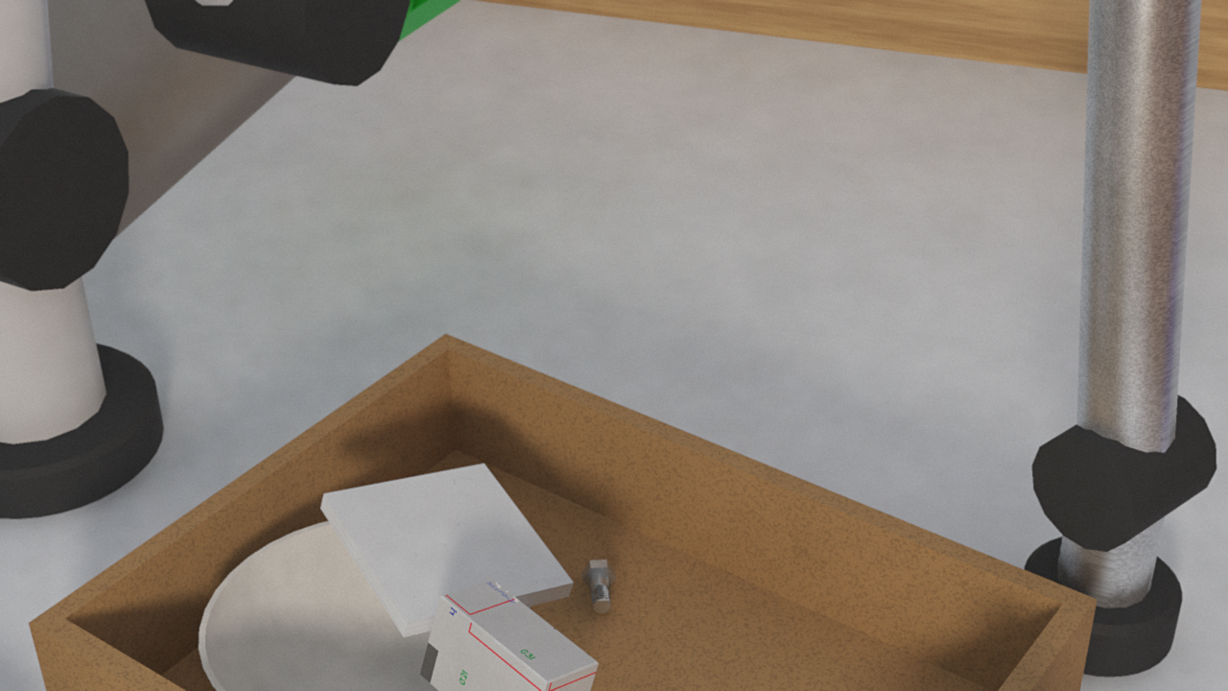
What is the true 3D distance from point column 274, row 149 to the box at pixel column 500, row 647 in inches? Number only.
28.3
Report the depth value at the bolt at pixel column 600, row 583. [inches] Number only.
36.5
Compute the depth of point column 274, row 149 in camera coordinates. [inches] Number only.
54.4
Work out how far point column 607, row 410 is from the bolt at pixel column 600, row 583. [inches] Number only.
3.7
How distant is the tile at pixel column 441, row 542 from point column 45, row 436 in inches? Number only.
11.2
